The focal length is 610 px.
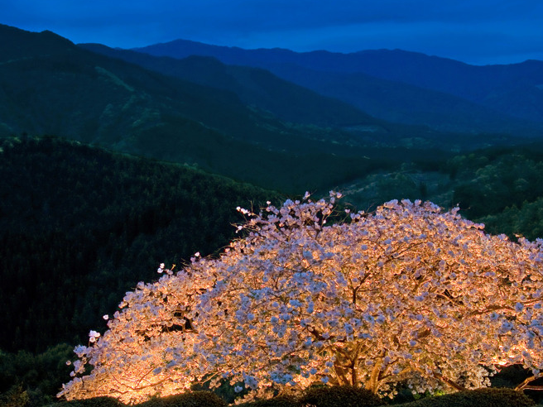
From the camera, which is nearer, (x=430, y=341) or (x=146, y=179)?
(x=430, y=341)

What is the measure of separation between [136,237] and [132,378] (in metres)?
41.5

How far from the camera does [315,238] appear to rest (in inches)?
683

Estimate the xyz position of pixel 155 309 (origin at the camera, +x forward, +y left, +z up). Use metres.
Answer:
(17.75, 3.36, -3.08)

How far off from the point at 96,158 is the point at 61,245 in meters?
18.4

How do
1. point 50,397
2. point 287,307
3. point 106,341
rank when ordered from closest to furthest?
point 287,307, point 106,341, point 50,397

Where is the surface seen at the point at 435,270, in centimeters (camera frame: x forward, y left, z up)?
(1548, -417, -171)

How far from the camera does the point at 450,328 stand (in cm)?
1416

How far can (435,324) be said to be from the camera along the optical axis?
14.1 m

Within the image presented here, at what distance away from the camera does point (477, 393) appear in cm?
1378

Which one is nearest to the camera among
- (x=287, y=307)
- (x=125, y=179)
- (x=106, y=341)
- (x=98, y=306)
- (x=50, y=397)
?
(x=287, y=307)

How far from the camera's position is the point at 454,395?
13.5 meters

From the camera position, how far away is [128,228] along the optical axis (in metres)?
58.7

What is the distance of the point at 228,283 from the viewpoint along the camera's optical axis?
15372mm

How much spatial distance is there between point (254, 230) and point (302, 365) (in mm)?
8045

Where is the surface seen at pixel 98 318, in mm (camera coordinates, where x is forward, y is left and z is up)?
(46842, 13158, -8744)

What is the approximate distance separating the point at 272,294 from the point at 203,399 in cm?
332

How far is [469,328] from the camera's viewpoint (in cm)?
1402

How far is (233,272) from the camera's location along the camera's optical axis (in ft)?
51.2

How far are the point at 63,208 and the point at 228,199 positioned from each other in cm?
1701

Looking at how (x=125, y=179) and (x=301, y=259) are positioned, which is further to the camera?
(x=125, y=179)

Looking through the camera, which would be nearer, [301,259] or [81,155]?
[301,259]

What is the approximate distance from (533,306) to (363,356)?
4449 mm
